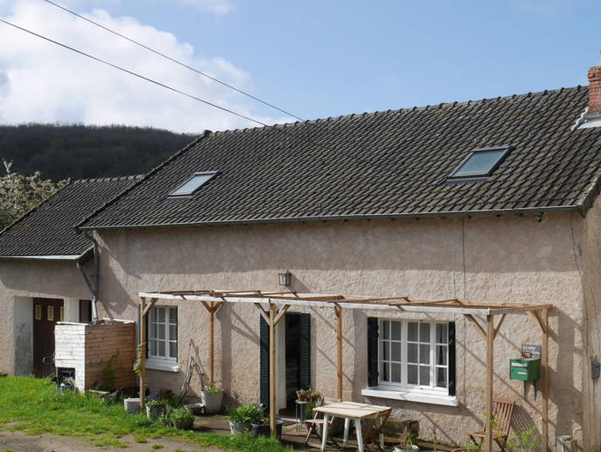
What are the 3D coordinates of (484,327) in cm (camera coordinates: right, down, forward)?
(285, 157, 1059)

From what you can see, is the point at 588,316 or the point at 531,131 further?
the point at 531,131

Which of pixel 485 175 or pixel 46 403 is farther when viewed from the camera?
pixel 46 403

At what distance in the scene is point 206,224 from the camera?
14.3 m

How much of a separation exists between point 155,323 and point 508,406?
8646 mm

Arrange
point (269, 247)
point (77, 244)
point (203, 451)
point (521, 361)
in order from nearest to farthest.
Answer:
1. point (521, 361)
2. point (203, 451)
3. point (269, 247)
4. point (77, 244)

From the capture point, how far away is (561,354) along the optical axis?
32.5 feet

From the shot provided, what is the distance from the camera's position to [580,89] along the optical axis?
13.6 metres

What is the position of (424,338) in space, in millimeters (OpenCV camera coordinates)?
(2090, 1898, 11594)

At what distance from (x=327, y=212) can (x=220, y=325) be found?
3.64 meters

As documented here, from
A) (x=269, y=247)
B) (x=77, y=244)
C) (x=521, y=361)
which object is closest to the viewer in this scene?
(x=521, y=361)

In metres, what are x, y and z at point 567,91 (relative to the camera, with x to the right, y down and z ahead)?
(5.35, -2.71, 13.80)

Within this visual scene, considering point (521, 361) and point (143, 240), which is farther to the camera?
point (143, 240)

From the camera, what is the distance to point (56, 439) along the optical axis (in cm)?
1245

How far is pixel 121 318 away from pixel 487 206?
9.43m

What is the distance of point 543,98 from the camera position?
45.7 feet

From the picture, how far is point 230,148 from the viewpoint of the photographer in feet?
61.0

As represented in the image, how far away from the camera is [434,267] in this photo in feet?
37.4

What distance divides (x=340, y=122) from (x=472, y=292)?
7380 millimetres

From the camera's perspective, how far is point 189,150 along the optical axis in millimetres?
19814

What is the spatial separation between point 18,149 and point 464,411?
65.6 metres

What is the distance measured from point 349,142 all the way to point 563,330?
7.29 meters

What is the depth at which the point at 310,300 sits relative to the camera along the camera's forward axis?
459 inches
